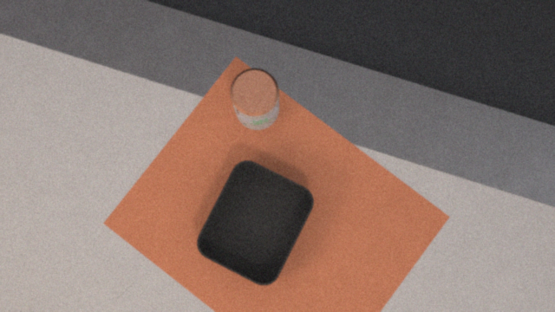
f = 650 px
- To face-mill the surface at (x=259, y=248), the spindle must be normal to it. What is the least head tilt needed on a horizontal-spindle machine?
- 90 deg
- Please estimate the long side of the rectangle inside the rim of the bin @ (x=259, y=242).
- 14.6 centimetres
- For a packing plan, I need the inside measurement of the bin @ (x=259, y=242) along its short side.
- 12.1 centimetres
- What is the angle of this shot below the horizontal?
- 83 deg
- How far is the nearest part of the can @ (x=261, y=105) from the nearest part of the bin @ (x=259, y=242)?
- 5.2 centimetres
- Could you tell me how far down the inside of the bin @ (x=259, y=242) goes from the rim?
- 4.7 centimetres
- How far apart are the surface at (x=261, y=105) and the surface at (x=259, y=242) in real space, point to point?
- 21.8 centimetres
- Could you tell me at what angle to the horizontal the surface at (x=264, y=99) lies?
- 0 deg
